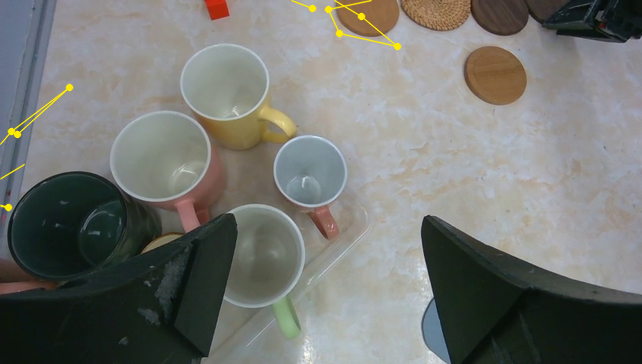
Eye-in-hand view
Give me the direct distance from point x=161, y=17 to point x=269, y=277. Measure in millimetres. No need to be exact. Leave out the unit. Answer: 365
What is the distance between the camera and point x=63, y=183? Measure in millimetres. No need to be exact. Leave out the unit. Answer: 281
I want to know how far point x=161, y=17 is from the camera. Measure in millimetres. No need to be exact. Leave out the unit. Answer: 428
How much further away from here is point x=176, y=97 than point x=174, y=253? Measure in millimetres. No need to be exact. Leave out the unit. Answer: 305
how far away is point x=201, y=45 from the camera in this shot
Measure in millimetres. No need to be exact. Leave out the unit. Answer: 423
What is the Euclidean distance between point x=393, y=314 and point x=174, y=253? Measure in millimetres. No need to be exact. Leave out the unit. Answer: 315
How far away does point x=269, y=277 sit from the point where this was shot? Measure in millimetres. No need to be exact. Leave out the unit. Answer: 352
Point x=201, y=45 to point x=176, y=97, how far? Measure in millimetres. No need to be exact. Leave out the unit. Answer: 79
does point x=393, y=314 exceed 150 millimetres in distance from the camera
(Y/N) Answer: Y
